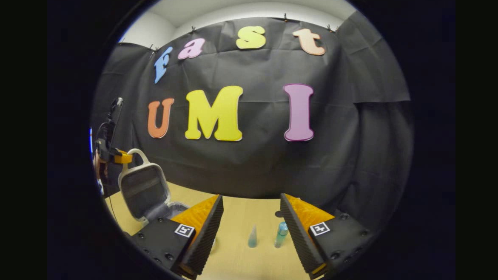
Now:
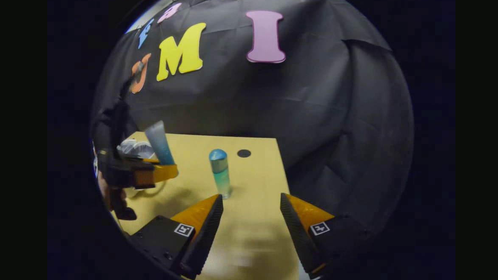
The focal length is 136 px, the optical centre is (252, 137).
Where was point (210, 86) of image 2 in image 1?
[249, 157]
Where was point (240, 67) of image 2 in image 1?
[278, 144]
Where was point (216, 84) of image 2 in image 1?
[254, 155]
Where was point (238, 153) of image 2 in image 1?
[278, 215]
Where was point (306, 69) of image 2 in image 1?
[327, 139]
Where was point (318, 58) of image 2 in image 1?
[336, 128]
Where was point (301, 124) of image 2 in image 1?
[320, 185]
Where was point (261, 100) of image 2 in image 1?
[291, 169]
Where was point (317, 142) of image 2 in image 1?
[331, 196]
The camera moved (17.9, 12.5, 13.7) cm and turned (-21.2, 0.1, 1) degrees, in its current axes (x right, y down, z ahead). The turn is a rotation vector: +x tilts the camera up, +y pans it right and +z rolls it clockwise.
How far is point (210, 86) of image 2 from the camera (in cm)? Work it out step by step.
Same point in image 1: (249, 157)
Lens distortion: too large to triangulate
Depth by eye ≈ 57.9 cm
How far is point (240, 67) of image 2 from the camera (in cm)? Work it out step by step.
Same point in image 1: (278, 144)
Lens distortion: too large to triangulate
Depth by eye ≈ 53.9 cm
